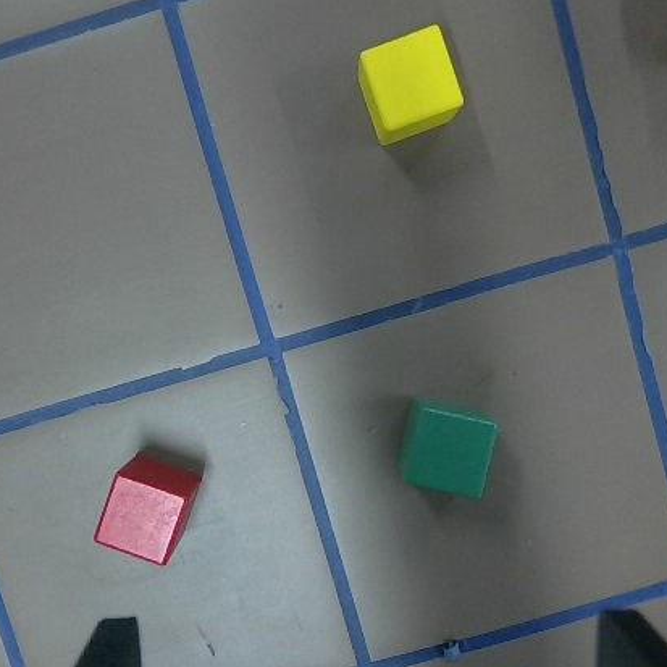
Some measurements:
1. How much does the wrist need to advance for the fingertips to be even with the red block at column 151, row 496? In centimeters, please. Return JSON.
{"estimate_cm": 30.0}
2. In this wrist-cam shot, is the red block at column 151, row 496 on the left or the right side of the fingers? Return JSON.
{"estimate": "left"}
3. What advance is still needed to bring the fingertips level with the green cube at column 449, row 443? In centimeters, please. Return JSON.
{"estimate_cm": 29.7}
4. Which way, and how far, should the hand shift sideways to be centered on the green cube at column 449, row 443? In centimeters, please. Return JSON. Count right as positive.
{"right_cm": 7.4}
